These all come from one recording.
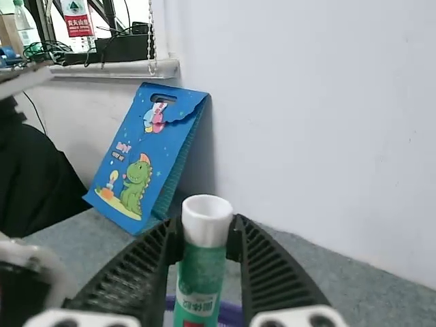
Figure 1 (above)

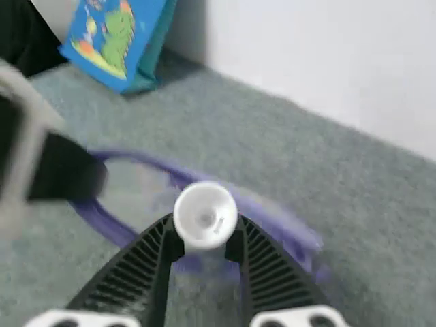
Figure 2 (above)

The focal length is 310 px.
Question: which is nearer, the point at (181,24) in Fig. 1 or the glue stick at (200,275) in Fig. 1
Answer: The glue stick at (200,275) in Fig. 1

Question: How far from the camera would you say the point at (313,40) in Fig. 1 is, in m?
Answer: ~0.391 meters

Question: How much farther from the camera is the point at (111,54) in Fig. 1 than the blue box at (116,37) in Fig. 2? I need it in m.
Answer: 0.201 meters

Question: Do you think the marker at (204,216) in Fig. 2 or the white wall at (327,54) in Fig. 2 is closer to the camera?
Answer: The marker

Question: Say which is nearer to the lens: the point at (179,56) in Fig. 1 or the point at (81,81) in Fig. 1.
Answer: The point at (179,56) in Fig. 1

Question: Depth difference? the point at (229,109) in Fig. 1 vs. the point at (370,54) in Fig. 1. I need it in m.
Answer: ~0.159 meters

